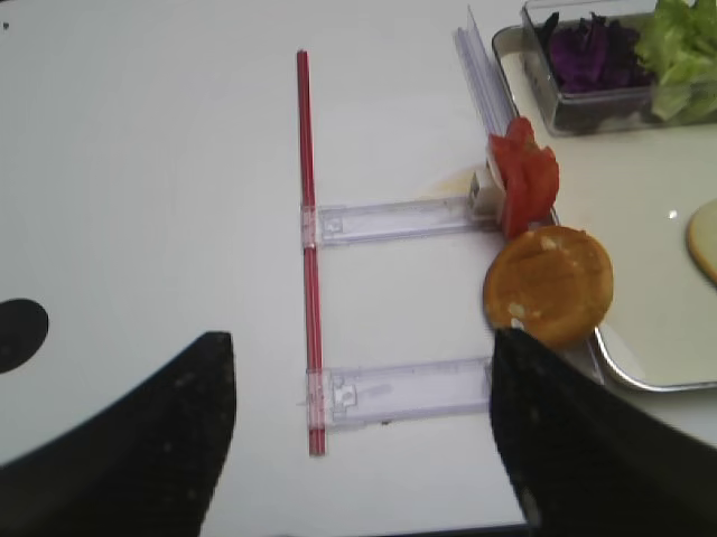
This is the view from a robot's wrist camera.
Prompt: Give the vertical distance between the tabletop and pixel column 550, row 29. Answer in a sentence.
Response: Its height is 41 mm.

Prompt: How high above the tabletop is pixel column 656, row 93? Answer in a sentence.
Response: Its height is 37 mm.

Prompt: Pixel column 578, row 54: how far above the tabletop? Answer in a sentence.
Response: It's 40 mm up.

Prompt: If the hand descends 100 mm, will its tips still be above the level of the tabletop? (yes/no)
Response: yes

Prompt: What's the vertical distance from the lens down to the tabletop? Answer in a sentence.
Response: It's 355 mm up.

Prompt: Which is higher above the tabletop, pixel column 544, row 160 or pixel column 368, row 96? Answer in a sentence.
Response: It's pixel column 544, row 160.

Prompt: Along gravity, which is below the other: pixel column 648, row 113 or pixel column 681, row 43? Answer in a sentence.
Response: It's pixel column 648, row 113.

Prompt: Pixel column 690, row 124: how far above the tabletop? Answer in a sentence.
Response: Its height is 0 mm.

